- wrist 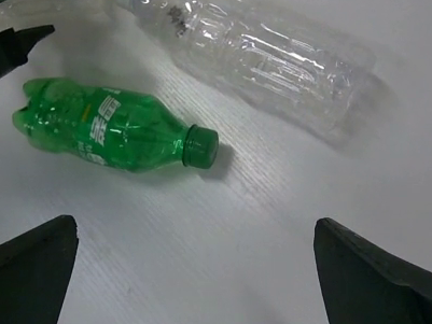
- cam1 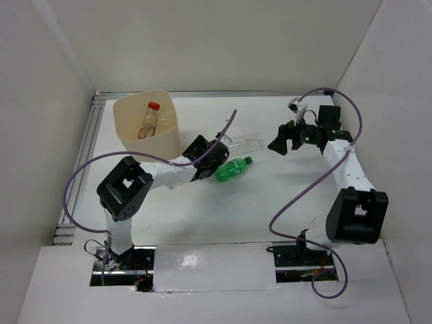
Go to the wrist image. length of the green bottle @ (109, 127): 0.159 m
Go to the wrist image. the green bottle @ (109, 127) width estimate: 0.056 m
